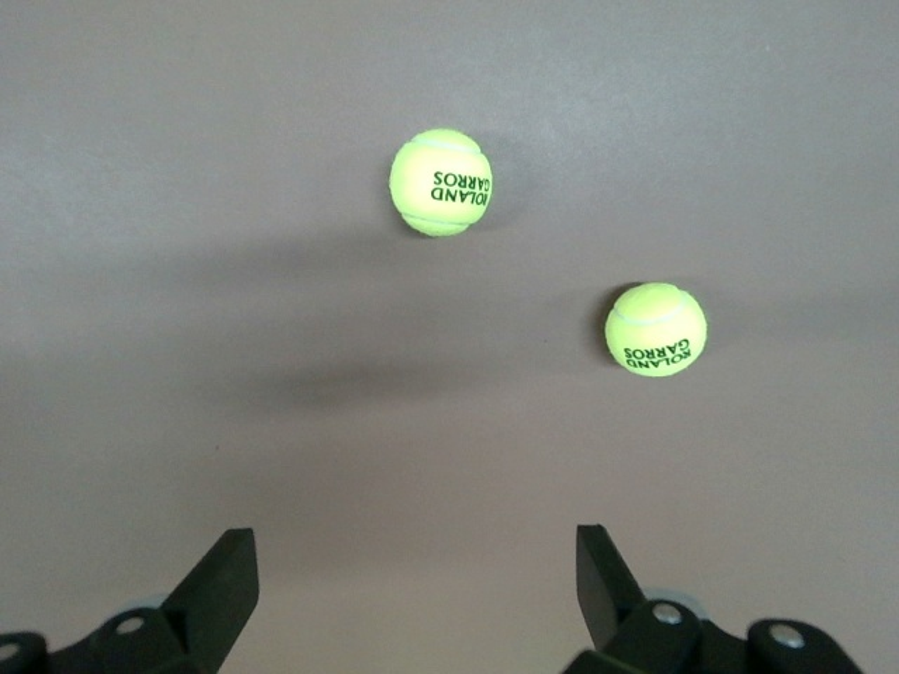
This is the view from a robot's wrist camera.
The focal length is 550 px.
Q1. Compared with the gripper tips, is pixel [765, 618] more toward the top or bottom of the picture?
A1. bottom

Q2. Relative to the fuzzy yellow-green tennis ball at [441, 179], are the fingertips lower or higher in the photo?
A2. lower

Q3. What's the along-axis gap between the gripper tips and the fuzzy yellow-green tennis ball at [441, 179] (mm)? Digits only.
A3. 183

